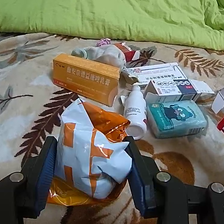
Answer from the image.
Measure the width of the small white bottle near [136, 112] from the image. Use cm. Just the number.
2.8

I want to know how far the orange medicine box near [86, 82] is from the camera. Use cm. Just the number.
27.0

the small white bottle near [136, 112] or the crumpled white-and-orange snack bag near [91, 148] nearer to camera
crumpled white-and-orange snack bag

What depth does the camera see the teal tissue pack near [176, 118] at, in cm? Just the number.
21.9

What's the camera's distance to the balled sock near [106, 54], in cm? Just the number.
27.3

